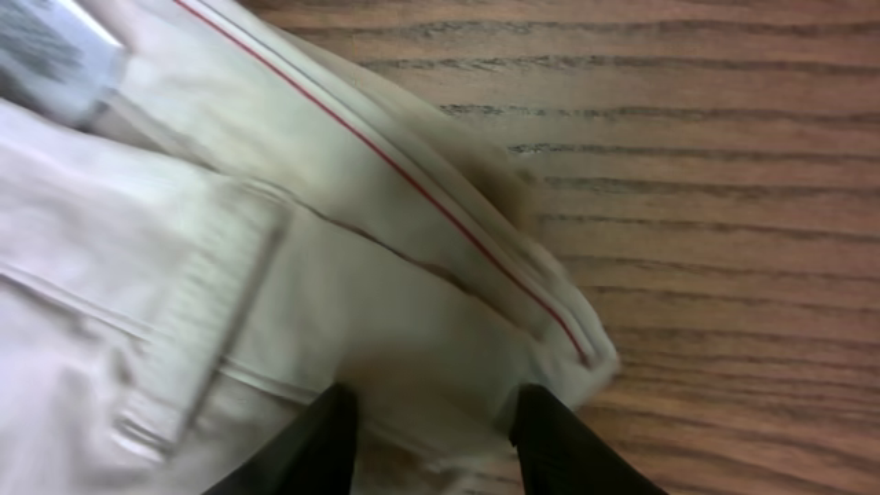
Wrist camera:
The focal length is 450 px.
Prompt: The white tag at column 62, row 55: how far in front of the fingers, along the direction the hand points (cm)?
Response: Along the gripper's pointing direction, the white tag at column 62, row 55 lies ahead of the fingertips by 5.0 cm.

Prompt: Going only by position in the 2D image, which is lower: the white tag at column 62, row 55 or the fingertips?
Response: The fingertips are lower in the 2D image.

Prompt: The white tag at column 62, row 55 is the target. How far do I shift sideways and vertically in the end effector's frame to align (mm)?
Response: The in-plane displacement from the gripper axis to the white tag at column 62, row 55 amounts to 95 mm left and 68 mm up.

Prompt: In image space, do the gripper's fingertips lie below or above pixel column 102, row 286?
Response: The gripper's fingertips appear below pixel column 102, row 286 in the image.

